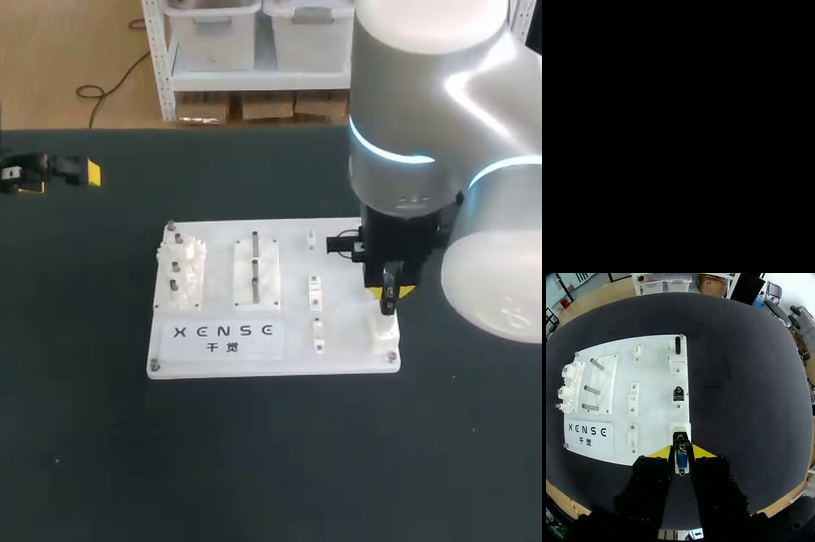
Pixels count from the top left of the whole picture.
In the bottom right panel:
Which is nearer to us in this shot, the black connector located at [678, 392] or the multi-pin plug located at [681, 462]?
The multi-pin plug
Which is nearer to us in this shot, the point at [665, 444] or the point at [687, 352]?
The point at [665, 444]
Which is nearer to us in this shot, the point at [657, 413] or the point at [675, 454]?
The point at [675, 454]
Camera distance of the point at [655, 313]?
About 23.0 cm
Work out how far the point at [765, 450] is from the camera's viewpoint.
About 20.0 cm
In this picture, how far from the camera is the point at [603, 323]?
About 22.3 cm
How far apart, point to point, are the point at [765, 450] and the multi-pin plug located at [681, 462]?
About 21.8 cm
